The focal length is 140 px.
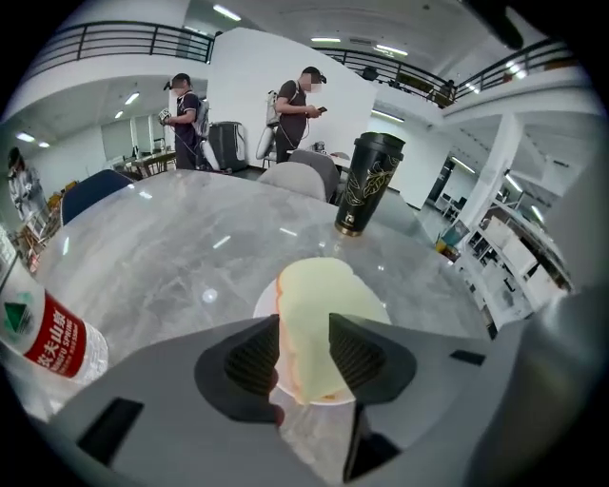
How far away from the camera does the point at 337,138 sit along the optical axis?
205.6 centimetres

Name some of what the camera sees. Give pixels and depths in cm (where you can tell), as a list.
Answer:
- bottle [43, 338]
- bread [324, 303]
- tall black cup [369, 183]: 20.9 cm

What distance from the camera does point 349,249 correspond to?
0.247 meters

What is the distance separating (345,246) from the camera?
0.827 feet

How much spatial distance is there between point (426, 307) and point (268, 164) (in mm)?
3251

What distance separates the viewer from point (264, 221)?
266 millimetres

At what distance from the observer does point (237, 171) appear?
277.4 cm

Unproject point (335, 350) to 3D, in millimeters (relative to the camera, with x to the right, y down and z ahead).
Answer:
(24, 84, 96)

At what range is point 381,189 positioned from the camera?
0.215 m

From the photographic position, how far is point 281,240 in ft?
0.762

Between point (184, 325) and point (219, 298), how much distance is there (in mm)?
47

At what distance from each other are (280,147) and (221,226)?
1517mm

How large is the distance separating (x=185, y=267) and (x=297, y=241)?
0.170m

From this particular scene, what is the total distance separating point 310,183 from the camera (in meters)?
0.512

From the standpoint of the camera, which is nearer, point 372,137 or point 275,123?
point 372,137

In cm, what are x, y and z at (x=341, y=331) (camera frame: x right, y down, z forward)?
(2.6, 6.3, 9.3)

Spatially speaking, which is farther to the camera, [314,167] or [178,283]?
[314,167]

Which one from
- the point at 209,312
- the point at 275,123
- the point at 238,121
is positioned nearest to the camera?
the point at 209,312
